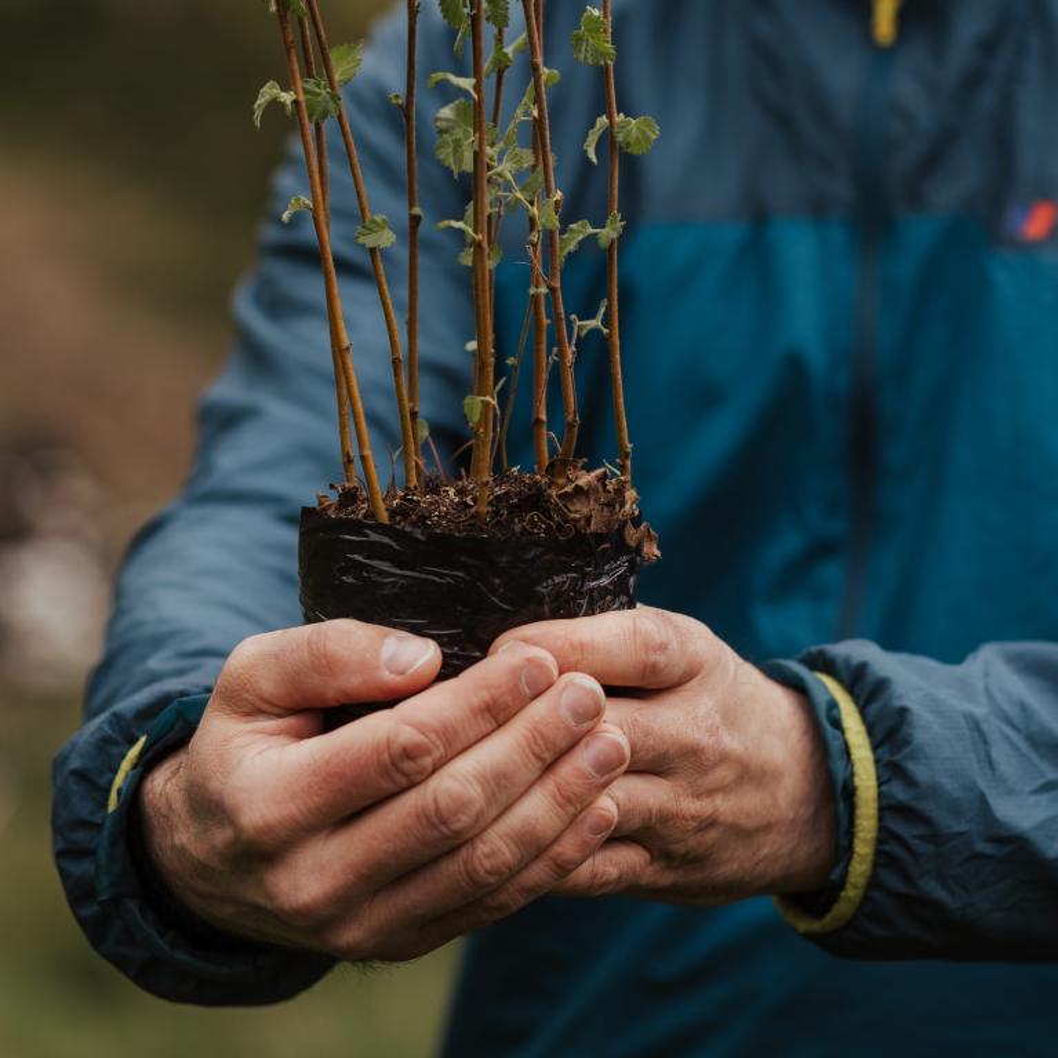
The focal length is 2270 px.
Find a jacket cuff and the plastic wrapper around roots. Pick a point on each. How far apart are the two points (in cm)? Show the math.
Jacket cuff: at (145, 898), depth ≈ 81.4 cm
Plastic wrapper around roots: at (455, 582), depth ≈ 75.0 cm
Gap across the image ≈ 16.1 cm
Depth gap = 81.4 - 75.0 = 6.4 cm
Total distance = √(gap across the image² + depth gap²) = √(16.1² + 6.4²) = 17.3 cm
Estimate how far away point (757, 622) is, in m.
0.959
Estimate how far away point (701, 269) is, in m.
1.003
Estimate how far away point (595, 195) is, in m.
1.003
